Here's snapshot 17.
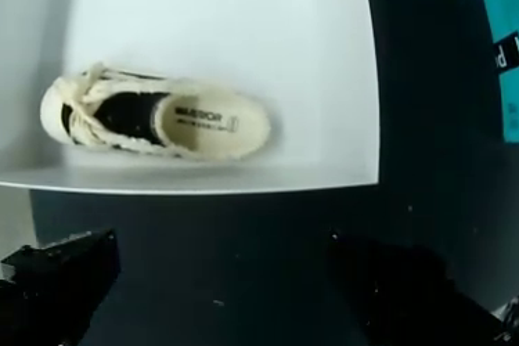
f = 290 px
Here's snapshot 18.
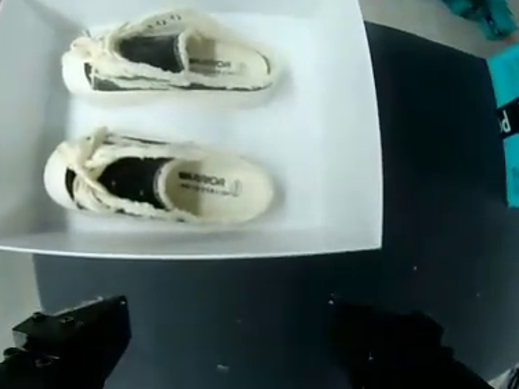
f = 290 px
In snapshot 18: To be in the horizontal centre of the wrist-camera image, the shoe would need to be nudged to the right.
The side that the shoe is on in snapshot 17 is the left.
